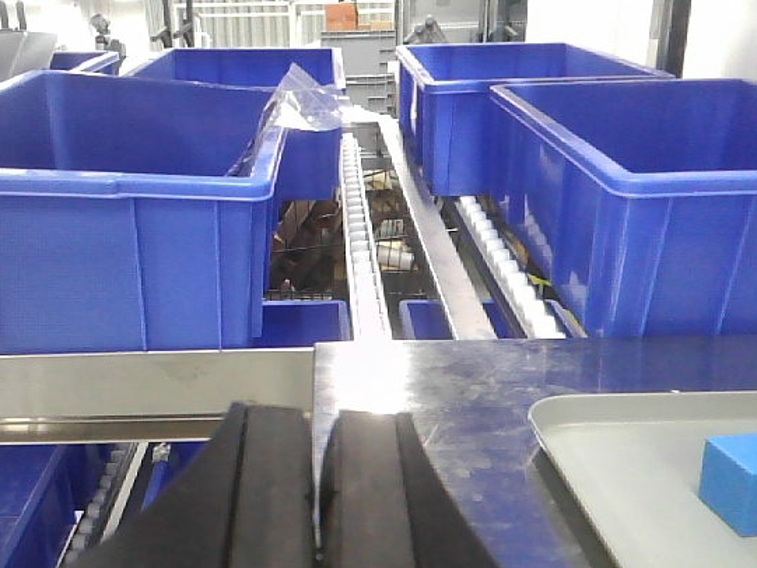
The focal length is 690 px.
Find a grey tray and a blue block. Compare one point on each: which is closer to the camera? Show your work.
Grey tray: pixel (626, 452), depth ≈ 40.6 cm
Blue block: pixel (731, 488), depth ≈ 33.6 cm
Depths: 33.6 < 40.6
Closer to the camera: blue block
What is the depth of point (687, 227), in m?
0.543
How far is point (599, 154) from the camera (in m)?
0.596
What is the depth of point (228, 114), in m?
0.929
